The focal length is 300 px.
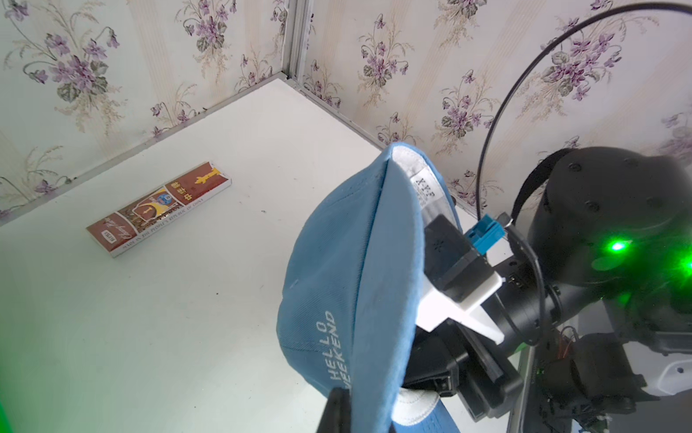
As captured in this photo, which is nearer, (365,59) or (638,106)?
(638,106)

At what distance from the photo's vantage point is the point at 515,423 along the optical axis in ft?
1.370

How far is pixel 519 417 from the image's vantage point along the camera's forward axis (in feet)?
1.383

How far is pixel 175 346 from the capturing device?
36.6 centimetres

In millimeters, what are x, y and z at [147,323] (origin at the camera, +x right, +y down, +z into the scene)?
(-244, 124, 371)

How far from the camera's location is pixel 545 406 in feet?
1.418

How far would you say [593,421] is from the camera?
0.406 m

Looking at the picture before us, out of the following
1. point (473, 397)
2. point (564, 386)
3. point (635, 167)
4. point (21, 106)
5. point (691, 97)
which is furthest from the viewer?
point (691, 97)

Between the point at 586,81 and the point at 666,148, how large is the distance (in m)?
0.178

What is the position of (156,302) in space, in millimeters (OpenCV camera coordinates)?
(-242, 104, 387)

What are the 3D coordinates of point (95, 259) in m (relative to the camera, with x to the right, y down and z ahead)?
(-0.324, 0.053, 0.397)

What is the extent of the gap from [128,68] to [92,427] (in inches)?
17.46

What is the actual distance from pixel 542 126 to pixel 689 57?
0.661 feet

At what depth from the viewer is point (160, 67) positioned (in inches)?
19.92

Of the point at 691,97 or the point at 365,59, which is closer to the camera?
the point at 691,97

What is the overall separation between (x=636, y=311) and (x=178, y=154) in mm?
607

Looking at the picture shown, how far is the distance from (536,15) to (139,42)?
630 mm

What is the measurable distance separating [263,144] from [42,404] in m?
0.444

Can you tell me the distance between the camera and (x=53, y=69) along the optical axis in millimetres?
393

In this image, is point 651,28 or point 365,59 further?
point 365,59

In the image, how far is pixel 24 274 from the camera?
14.50 inches

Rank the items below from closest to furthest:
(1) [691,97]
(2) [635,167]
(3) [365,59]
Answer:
(2) [635,167], (1) [691,97], (3) [365,59]

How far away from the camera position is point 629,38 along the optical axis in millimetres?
458
